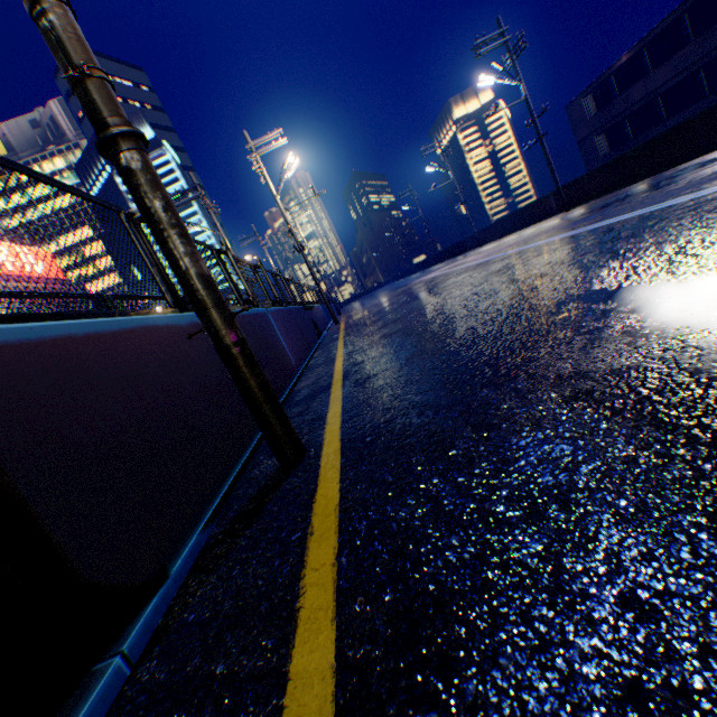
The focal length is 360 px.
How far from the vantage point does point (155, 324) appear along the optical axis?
8.80 ft

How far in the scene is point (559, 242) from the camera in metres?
7.45

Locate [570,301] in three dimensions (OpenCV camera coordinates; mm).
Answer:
(1790, -477, 3023)

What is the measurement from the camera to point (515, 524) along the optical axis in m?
1.08

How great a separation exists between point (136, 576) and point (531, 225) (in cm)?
2603

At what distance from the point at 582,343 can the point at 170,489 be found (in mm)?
2526

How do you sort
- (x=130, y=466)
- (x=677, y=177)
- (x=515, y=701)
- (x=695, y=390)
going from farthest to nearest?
1. (x=677, y=177)
2. (x=130, y=466)
3. (x=695, y=390)
4. (x=515, y=701)

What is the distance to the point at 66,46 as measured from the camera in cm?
199

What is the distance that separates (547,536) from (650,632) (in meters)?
0.31

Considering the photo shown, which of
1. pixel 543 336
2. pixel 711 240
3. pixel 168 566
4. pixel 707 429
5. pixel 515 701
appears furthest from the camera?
pixel 711 240

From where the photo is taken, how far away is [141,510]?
5.82 ft

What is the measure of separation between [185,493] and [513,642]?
1.94 meters

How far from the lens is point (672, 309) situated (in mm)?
1981

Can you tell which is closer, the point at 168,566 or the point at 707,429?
the point at 707,429

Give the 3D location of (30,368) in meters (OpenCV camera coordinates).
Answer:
(-1.42, 0.04, 1.55)

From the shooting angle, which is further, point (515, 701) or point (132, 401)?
point (132, 401)

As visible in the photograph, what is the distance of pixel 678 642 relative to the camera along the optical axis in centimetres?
66

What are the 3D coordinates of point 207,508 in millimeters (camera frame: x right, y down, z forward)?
(-910, 904, 2166)

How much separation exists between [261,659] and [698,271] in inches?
125

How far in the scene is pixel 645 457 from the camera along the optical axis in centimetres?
109

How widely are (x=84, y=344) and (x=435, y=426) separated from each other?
1.94 metres

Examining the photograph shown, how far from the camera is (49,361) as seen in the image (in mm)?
1660

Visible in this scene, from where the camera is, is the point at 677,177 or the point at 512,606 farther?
the point at 677,177
